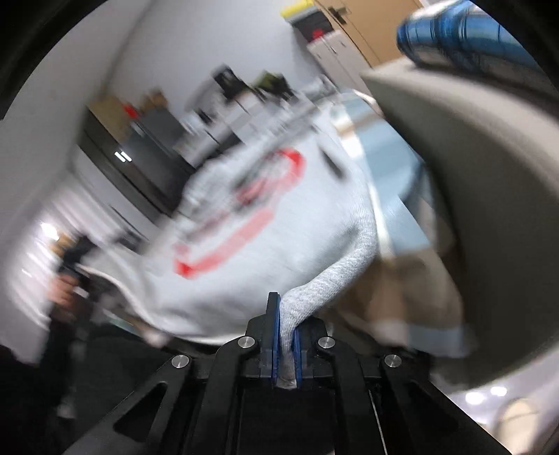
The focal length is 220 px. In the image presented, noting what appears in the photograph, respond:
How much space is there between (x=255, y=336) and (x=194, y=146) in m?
2.023

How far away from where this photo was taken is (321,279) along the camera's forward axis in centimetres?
10.7

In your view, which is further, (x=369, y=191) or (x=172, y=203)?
(x=172, y=203)

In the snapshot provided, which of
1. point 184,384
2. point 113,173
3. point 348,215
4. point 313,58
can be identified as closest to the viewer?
point 184,384

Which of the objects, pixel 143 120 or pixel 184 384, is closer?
pixel 184 384

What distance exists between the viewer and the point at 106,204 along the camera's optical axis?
2561 millimetres

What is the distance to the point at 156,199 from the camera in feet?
8.014

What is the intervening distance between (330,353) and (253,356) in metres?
0.030

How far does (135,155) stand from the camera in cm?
182.4

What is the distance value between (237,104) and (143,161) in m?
1.295

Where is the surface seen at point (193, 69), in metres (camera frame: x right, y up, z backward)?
(-0.933, 1.729, -1.488)

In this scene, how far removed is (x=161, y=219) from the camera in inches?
107.87

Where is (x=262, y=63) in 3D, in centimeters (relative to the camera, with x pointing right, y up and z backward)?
(-20.9, 160.2, -143.2)

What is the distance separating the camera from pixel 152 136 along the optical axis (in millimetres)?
1630

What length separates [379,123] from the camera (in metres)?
0.215

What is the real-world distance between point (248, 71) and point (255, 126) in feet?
2.168

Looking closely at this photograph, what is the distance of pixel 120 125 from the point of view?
1692 mm
